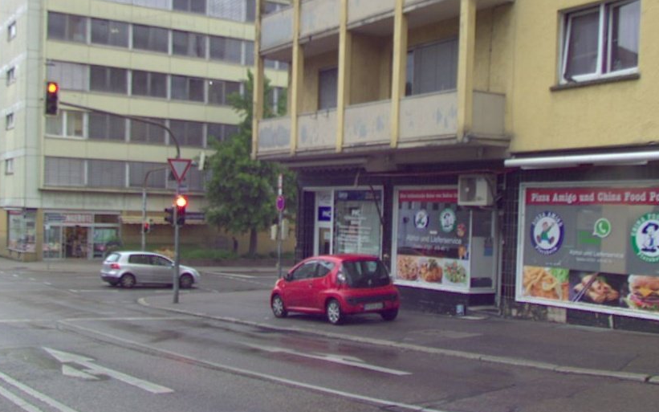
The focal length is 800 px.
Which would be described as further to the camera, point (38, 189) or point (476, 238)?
point (38, 189)

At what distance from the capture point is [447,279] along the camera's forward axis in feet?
61.6

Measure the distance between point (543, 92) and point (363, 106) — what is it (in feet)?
14.6

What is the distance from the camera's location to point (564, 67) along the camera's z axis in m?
16.1

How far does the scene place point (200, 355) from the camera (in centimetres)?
1245

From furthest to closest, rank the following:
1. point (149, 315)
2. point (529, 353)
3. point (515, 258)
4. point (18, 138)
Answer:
point (18, 138), point (149, 315), point (515, 258), point (529, 353)

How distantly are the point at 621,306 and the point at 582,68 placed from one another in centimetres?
452

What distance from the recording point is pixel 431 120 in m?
17.1

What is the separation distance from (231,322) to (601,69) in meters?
9.68

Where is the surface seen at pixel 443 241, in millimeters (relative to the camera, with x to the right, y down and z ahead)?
(2630, 813, 18933)

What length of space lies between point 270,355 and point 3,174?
47.6 meters

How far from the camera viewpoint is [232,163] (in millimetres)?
50241

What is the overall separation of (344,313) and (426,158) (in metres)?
4.31

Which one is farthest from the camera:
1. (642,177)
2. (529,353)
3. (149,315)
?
(149,315)

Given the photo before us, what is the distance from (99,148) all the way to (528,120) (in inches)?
1573

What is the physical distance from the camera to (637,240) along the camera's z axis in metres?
14.9

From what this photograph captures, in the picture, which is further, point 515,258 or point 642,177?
point 515,258

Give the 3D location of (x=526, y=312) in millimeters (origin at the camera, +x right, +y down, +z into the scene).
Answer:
(4042, 2146, 16817)

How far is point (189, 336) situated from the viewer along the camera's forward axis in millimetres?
15717

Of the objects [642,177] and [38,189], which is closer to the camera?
[642,177]

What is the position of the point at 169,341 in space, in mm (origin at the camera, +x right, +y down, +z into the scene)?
(-2894, 2393, 14263)

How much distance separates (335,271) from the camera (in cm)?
1710

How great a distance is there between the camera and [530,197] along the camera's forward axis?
16883mm
